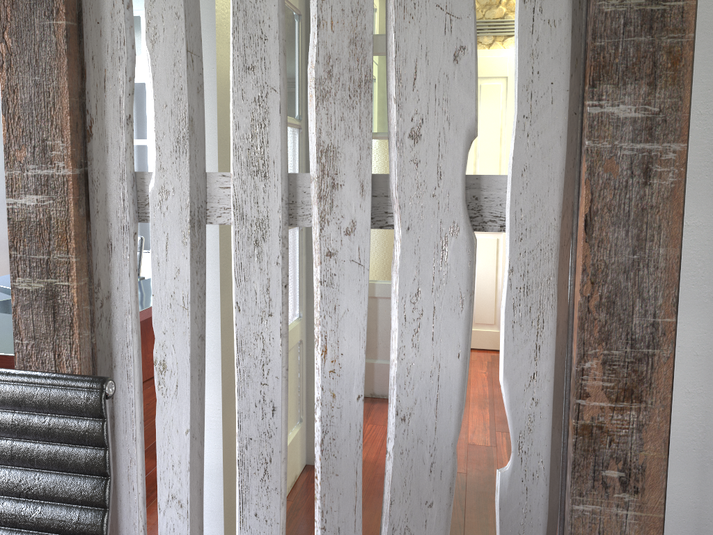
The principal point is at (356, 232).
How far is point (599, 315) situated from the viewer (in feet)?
3.96

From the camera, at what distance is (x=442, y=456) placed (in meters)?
1.34

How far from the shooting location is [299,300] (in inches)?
110

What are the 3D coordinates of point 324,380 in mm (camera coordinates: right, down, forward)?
(-72, 328, 1376)

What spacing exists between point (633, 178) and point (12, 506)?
1.30 metres

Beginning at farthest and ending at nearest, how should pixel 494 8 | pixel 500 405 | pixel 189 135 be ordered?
pixel 494 8 → pixel 500 405 → pixel 189 135

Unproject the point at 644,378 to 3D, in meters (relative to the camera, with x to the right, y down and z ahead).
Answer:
(0.56, 0.28, 1.20)

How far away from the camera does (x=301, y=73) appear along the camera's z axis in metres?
2.70

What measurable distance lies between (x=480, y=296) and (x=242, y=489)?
139 inches

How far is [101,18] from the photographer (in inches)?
54.7

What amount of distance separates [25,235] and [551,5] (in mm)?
1260

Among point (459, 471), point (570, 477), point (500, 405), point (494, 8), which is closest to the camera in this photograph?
point (570, 477)

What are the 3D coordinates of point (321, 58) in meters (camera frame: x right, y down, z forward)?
(-0.07, -0.37, 1.30)

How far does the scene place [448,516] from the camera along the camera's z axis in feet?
4.44

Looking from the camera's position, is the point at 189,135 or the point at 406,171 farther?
the point at 189,135

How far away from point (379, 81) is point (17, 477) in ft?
9.56

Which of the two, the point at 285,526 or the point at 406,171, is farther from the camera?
the point at 285,526

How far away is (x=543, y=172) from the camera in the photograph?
124 centimetres

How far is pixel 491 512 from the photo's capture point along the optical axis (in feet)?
8.34

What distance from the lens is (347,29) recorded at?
1.29m

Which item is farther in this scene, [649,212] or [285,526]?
[285,526]

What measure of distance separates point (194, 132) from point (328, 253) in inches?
16.0

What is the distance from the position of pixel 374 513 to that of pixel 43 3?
2.16 m
